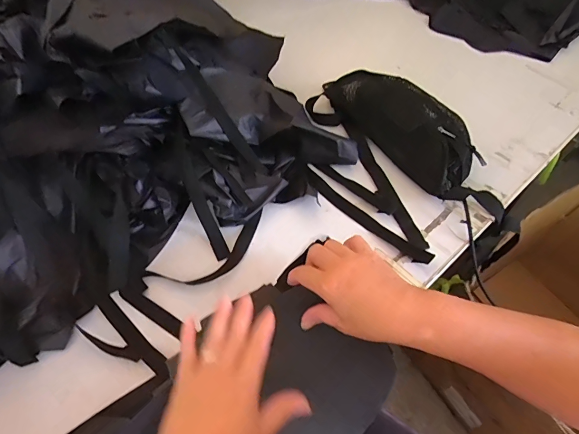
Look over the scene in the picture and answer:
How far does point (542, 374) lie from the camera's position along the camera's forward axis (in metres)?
0.317

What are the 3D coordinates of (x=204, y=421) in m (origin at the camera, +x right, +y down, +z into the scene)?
(-0.066, 0.159, 0.291)

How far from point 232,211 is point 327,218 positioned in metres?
0.144

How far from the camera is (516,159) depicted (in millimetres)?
620

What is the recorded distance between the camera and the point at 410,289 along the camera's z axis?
356 mm

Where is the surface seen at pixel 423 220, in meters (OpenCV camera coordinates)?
(0.200, 0.005, 0.560)

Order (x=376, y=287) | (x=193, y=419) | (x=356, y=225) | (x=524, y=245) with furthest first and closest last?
(x=524, y=245) → (x=356, y=225) → (x=376, y=287) → (x=193, y=419)

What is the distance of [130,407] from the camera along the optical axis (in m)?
0.421

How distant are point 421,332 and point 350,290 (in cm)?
7.1

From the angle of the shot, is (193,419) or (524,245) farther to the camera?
(524,245)

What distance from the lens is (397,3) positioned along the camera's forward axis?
32.81 inches

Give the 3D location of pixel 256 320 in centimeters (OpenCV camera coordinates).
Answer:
(-3.3, 10.3, 37.4)

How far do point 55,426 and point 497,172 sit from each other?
700mm

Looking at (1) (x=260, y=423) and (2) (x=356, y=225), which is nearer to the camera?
(1) (x=260, y=423)

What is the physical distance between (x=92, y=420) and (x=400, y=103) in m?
0.606

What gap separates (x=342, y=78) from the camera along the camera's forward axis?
689 millimetres

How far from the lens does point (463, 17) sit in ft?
2.764

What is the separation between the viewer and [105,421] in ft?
1.368

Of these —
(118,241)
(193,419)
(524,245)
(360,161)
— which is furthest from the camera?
(524,245)

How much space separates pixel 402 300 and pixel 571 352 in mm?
139

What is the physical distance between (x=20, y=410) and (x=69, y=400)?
0.060 m

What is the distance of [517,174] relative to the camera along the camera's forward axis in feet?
1.989

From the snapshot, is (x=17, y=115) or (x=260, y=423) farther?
(x=17, y=115)
